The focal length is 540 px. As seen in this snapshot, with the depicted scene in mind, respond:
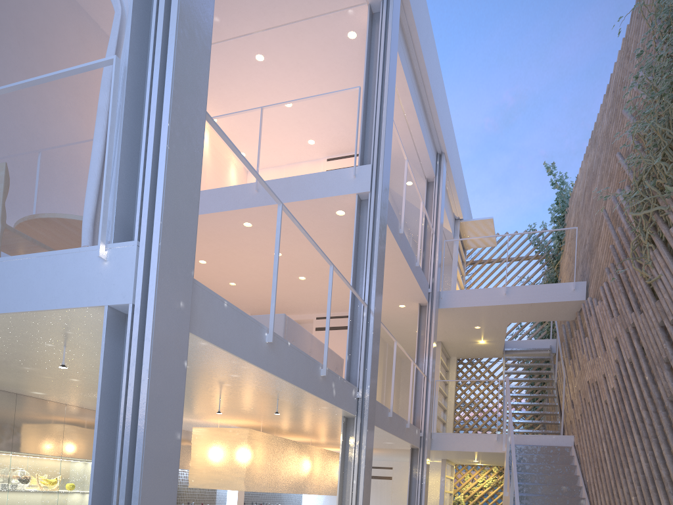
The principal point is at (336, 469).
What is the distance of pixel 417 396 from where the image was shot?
497 centimetres

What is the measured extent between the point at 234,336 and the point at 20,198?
218 cm

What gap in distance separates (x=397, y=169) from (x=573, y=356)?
7.60 feet

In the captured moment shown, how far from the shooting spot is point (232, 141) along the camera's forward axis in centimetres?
464

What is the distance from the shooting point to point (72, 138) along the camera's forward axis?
3.39m

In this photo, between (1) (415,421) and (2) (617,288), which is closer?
(2) (617,288)

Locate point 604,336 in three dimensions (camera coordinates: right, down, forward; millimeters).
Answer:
(1837, -910, 3700)

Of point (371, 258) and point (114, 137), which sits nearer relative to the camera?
point (114, 137)

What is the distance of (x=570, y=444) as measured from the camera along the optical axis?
15.1ft

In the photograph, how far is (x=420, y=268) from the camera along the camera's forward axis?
4546mm

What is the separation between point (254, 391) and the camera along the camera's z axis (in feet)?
8.32

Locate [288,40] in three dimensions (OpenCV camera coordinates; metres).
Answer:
(-0.31, -2.83, 3.56)

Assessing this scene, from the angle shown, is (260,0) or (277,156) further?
(277,156)

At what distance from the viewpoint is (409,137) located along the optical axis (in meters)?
4.45

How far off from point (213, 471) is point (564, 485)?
8.44 feet

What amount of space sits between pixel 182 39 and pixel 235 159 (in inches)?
153

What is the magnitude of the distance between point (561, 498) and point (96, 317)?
340 cm

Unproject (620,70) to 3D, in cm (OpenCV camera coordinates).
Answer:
(206, -290, 393)

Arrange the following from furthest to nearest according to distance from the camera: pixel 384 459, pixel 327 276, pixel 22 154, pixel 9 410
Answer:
pixel 384 459 > pixel 327 276 > pixel 9 410 > pixel 22 154

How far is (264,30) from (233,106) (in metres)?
0.79

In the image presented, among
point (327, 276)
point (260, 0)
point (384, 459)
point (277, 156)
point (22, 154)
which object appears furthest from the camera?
point (384, 459)

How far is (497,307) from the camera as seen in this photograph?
4.92m

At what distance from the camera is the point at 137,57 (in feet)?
4.82
